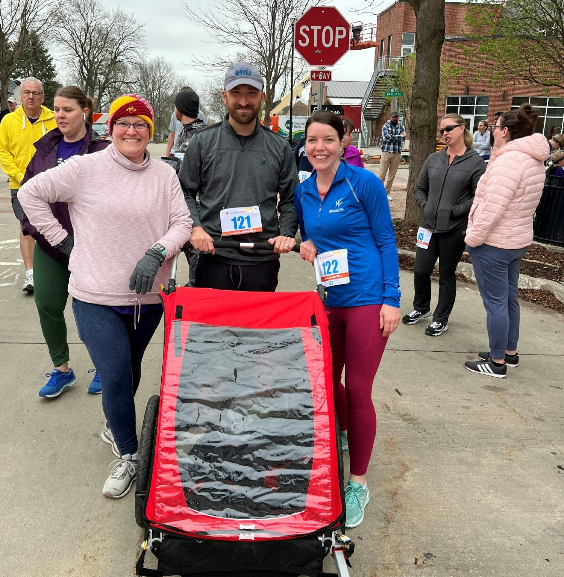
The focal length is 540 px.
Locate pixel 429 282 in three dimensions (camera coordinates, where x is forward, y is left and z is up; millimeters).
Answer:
(5312, -1445, 55)

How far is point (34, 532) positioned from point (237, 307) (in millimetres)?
1412

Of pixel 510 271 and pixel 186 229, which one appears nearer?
pixel 186 229

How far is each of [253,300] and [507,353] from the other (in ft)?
9.50

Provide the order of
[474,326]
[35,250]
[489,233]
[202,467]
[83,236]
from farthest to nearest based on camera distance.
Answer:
[474,326]
[489,233]
[35,250]
[83,236]
[202,467]

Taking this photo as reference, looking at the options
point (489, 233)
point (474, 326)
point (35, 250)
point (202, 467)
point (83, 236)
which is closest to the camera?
point (202, 467)

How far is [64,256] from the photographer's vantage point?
3.25 m

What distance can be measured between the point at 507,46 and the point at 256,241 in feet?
26.4

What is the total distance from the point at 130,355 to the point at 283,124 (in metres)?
19.9

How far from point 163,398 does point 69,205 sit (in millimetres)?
1099

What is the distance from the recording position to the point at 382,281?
8.55ft

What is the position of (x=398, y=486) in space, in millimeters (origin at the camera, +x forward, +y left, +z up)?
(2914, -627, -1067)

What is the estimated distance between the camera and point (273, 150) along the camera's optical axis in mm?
3000

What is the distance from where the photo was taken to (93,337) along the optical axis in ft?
8.48

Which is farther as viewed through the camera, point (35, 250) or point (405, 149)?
point (405, 149)

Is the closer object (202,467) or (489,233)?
(202,467)

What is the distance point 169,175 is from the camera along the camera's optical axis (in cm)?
267

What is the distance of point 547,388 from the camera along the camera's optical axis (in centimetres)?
406

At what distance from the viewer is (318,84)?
7555 mm

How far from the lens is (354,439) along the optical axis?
8.73ft

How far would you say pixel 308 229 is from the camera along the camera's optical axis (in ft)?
8.88

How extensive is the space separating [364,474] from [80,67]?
51.5 meters

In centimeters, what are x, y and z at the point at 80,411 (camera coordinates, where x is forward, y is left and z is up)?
(360, 134, -82)
